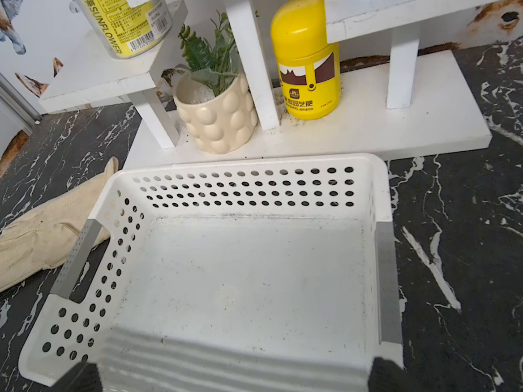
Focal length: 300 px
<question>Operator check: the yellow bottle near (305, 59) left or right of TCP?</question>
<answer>right</answer>
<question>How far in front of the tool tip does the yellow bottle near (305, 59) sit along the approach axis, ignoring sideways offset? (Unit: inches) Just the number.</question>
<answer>11.8</answer>
